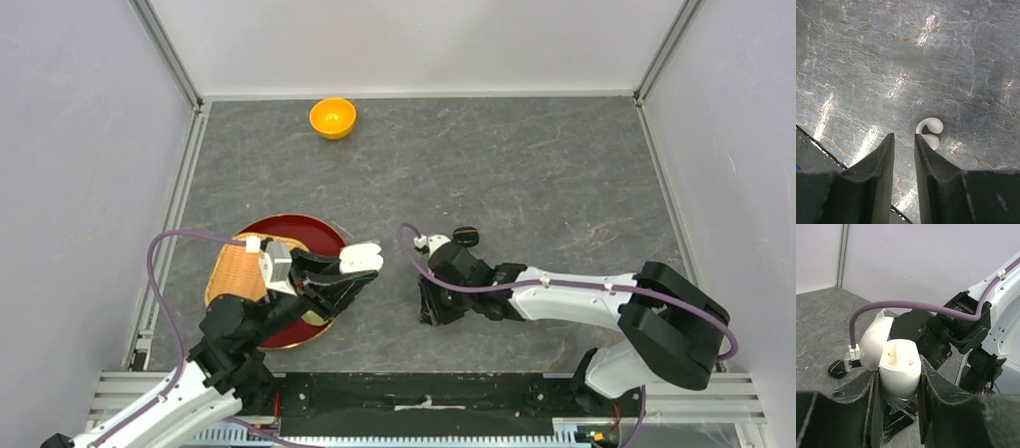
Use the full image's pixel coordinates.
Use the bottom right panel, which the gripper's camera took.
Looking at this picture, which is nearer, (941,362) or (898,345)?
(898,345)

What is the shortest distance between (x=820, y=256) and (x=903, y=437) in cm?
80.7

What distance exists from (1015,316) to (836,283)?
865mm

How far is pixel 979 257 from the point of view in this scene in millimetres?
690

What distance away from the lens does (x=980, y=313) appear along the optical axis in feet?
0.927

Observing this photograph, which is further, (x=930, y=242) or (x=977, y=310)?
(x=930, y=242)

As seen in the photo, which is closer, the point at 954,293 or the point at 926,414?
the point at 926,414

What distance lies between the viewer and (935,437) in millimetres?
66

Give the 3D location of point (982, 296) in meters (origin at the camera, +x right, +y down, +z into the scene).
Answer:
(0.119, -0.063, 0.295)

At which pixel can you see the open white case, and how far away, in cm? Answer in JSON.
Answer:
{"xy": [900, 359], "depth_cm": 10.1}

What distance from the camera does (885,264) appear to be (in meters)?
0.842

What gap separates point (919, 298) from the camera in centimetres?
83.8

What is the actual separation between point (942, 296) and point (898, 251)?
27.4cm

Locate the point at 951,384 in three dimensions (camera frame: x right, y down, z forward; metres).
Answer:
(0.022, 0.024, 0.092)

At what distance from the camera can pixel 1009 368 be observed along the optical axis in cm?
74.6

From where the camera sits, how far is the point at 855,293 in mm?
963

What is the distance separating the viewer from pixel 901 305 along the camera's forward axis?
193 millimetres
